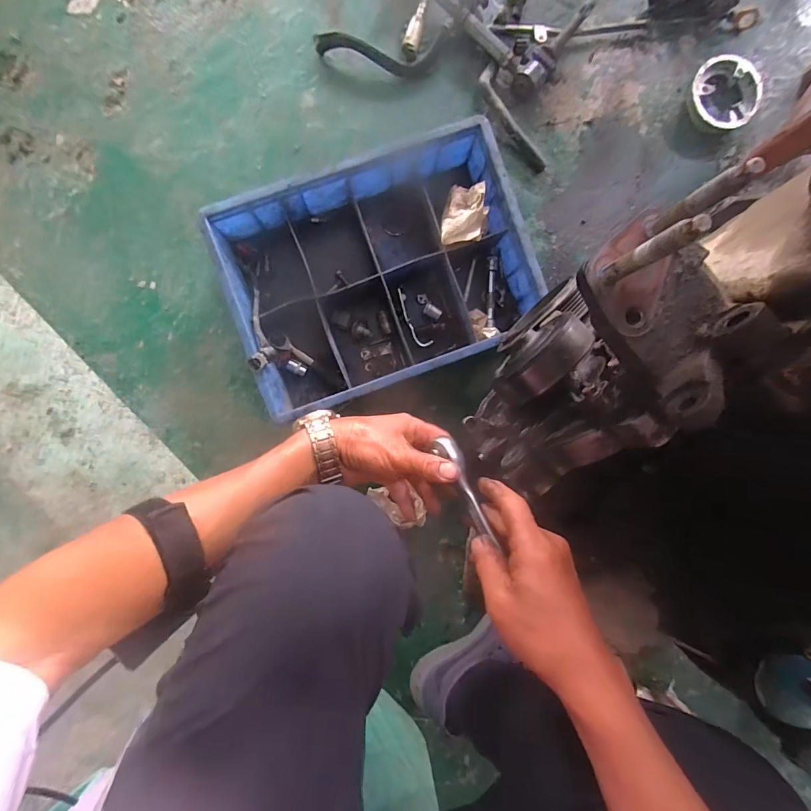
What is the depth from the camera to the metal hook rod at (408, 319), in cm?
65.7
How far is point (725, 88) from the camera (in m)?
0.67
